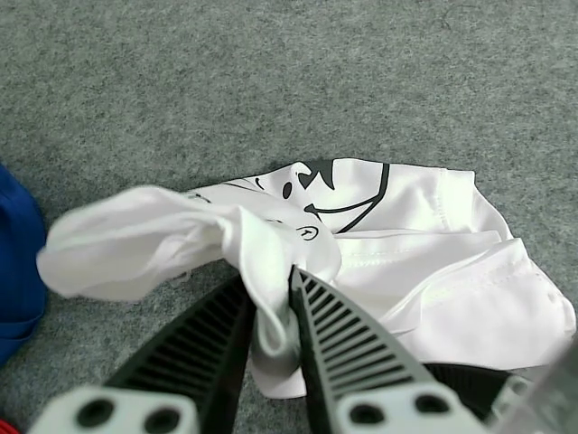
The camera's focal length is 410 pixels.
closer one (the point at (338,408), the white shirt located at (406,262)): The point at (338,408).
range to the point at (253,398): 239 mm.
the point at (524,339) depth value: 226 mm.
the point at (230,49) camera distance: 321 mm.
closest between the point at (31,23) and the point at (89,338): The point at (89,338).
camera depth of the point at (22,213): 269 mm.
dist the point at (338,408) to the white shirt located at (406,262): 175 mm.
